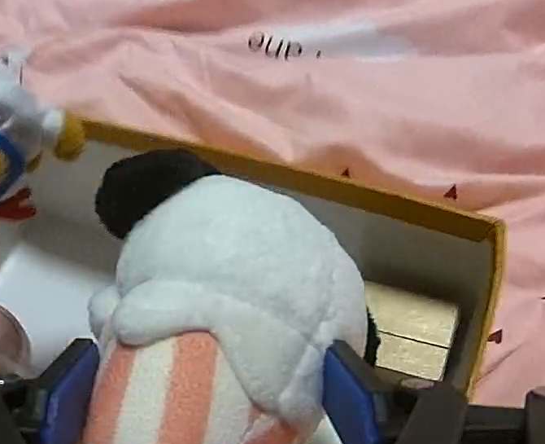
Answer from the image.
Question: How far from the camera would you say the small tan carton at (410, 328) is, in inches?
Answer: 11.1 inches

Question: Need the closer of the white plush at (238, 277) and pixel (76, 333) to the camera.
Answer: the white plush at (238, 277)

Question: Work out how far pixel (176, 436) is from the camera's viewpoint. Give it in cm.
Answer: 11.8 centimeters

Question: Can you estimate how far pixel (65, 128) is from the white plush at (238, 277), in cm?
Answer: 13.4 centimeters

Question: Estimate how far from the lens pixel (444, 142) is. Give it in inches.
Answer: 15.8 inches

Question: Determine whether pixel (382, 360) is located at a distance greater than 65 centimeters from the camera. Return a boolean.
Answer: false

